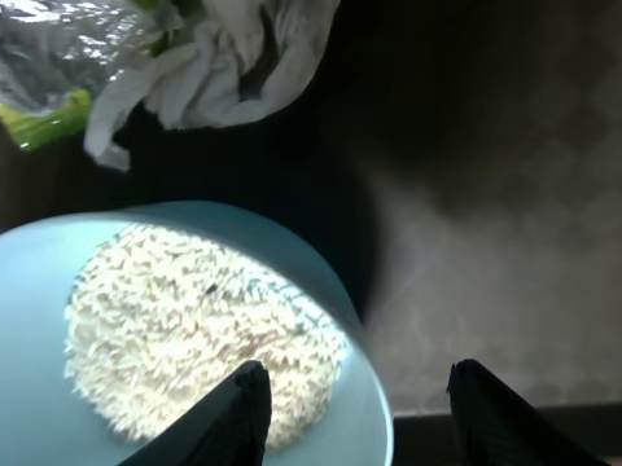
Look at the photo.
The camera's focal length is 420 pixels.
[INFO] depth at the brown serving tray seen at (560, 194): 119 millimetres
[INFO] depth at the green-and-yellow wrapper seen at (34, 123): 114 millimetres
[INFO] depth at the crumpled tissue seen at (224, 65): 84 millimetres
